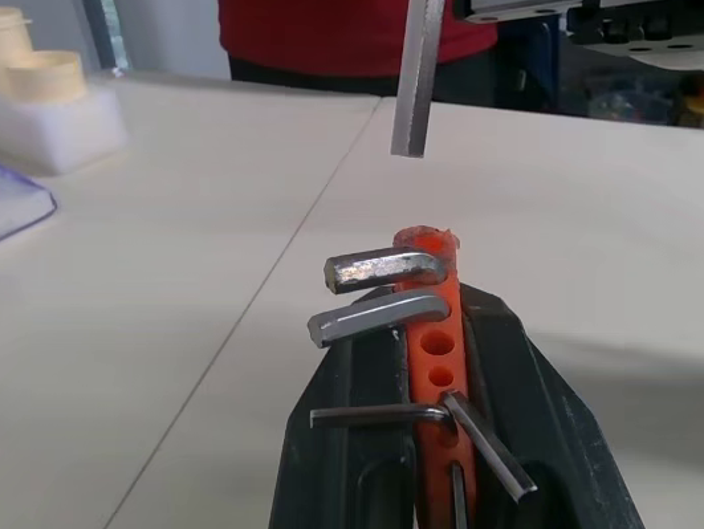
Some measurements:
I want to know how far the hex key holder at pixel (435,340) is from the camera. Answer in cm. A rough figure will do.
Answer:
8cm
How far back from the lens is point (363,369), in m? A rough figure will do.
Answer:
0.07m
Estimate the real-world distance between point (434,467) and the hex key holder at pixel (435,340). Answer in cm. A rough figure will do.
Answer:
2cm
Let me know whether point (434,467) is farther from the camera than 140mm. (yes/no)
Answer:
no
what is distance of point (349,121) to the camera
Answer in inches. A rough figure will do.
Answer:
23in
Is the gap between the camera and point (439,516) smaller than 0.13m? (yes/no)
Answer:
yes
